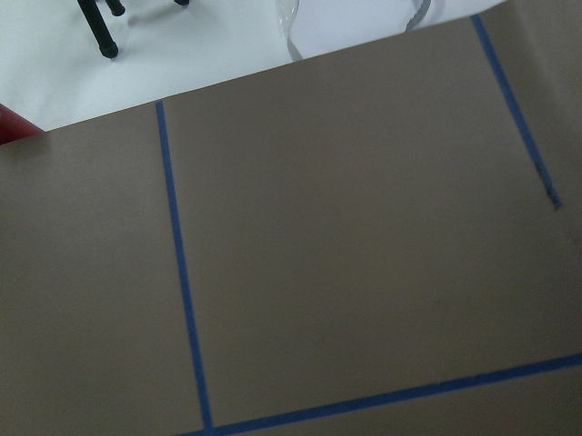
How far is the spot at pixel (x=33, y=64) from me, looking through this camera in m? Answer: 0.74 m, roughly.
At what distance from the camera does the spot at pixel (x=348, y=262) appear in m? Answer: About 0.45 m from the camera.
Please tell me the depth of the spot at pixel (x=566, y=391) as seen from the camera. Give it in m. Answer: Estimated at 0.39 m.
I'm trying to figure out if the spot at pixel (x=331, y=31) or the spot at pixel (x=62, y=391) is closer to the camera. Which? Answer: It's the spot at pixel (x=62, y=391).
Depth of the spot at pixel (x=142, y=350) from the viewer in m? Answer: Estimated at 0.46 m.
